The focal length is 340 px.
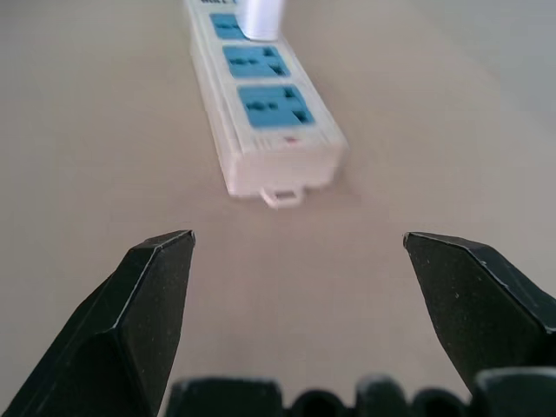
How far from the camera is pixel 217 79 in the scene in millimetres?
193

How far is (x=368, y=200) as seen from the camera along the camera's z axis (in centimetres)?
20.6

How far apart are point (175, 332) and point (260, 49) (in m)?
0.187

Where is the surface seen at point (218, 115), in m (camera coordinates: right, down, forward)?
(-0.030, -0.049, 0.184)

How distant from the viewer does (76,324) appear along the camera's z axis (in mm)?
59

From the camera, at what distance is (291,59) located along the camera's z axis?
0.218 meters

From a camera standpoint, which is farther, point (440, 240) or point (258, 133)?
point (258, 133)

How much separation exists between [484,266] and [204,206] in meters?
0.143

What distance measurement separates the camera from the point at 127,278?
0.219 ft

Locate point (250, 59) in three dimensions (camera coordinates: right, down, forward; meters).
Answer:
(-0.014, -0.091, 0.210)

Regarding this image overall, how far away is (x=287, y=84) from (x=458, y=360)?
166 mm

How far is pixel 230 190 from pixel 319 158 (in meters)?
0.050

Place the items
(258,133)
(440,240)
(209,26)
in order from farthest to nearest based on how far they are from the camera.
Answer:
1. (209,26)
2. (258,133)
3. (440,240)

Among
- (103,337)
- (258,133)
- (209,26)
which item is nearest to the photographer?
(103,337)

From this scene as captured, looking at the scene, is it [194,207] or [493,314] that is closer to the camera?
[493,314]

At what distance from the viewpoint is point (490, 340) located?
0.221 feet

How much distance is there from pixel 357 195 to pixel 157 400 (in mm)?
162

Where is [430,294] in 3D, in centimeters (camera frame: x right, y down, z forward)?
(4.1, 2.3, 9.0)

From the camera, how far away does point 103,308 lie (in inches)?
2.40

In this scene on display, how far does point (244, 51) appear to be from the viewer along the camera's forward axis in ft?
0.699

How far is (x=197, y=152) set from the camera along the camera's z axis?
8.33 inches

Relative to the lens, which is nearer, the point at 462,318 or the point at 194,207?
the point at 462,318
